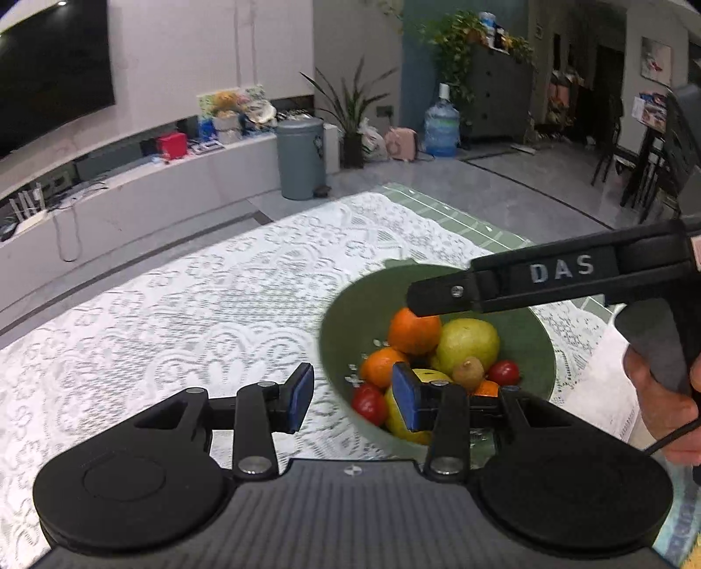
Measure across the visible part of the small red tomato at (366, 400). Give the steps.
Actual size ≈ 3.2 cm
Edge pixels: (355, 391), (387, 416)
Apparent size = √((387 − 355)² + (416 − 391)²) = 41 px
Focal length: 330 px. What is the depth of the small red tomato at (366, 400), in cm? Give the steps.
Distance = focal length × actual size / apparent size = 330 × 3.2 / 41 = 25.8 cm
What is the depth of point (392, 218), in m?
0.582
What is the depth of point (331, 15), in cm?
153.1
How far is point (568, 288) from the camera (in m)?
0.093
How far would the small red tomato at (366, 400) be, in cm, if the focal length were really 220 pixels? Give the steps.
Distance = focal length × actual size / apparent size = 220 × 3.2 / 41 = 17.2 cm
